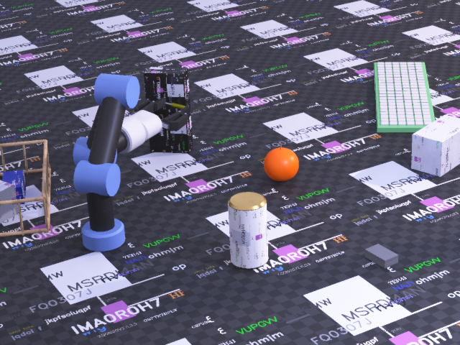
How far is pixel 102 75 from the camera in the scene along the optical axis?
1.912 m

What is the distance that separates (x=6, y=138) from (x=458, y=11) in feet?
4.780

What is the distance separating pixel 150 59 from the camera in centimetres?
286.8

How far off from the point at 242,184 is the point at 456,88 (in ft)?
2.357

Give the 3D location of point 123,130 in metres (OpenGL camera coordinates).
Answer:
(-0.207, 0.082, -2.035)

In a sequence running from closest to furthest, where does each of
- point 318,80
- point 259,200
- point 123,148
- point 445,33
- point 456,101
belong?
point 259,200 < point 123,148 < point 456,101 < point 318,80 < point 445,33

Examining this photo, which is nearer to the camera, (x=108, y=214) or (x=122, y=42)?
(x=108, y=214)

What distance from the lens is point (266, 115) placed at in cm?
246.3

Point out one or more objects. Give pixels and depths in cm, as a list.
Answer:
- keyboard (402, 97): 248.1 cm
- block (381, 256): 181.2 cm

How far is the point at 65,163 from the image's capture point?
2265 mm

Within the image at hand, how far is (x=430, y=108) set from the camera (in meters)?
2.416

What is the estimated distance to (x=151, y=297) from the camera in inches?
69.05

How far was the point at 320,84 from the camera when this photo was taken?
263.2 cm

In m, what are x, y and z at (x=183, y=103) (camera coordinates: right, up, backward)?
(-0.099, 0.148, -2.233)

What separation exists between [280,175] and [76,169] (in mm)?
447

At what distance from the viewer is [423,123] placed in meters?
2.338

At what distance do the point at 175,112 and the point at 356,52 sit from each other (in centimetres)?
77.5

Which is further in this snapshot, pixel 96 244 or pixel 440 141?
pixel 440 141
